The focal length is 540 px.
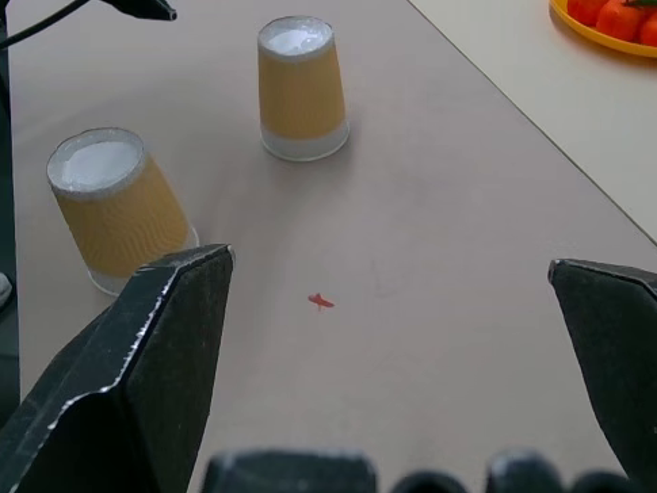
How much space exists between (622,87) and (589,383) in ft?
1.470

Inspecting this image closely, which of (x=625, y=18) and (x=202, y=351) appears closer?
(x=202, y=351)

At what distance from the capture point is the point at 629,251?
13.41 inches

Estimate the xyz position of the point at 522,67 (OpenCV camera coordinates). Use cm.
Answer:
(17.5, -16.2, 47.3)

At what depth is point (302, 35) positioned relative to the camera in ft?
1.177

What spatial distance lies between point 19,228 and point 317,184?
0.203 meters

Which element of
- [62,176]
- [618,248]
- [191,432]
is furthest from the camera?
[618,248]

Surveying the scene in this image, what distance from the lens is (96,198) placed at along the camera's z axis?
0.906ft

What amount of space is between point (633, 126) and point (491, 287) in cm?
20.8

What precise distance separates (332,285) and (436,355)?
7.7cm

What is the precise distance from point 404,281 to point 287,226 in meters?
0.088

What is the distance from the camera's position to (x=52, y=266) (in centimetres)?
35.0

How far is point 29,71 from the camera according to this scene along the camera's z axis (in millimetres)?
491

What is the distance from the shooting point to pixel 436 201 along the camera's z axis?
375 millimetres

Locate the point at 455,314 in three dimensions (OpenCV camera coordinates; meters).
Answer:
(0.076, 0.041, 0.318)

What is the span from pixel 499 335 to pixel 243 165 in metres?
0.219

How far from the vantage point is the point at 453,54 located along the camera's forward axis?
492 millimetres

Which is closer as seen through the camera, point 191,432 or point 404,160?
point 191,432

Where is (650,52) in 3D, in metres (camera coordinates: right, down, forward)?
(0.278, -0.168, 0.444)

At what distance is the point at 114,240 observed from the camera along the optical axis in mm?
294

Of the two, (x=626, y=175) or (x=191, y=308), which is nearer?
(x=191, y=308)

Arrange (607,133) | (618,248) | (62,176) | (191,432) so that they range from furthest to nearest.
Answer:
(607,133) → (618,248) → (62,176) → (191,432)

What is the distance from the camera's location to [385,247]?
35.1cm
